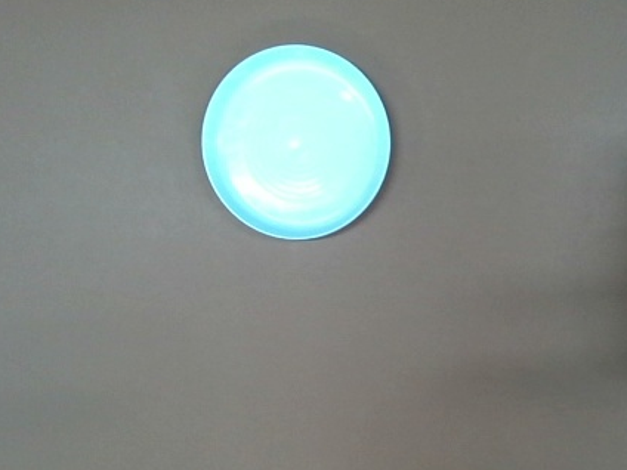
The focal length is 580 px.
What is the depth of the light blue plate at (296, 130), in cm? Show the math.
Actual size ~ 18.5 cm
Opposite edges: (295, 45), (295, 238)
Size in pixels = 238 - 45 = 193 px
Depth = focal length * actual size / size in pixels = 580 * 18.5 / 193 = 55.6 cm
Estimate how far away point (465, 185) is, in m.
0.576
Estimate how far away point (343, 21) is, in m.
0.557
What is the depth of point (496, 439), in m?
0.612
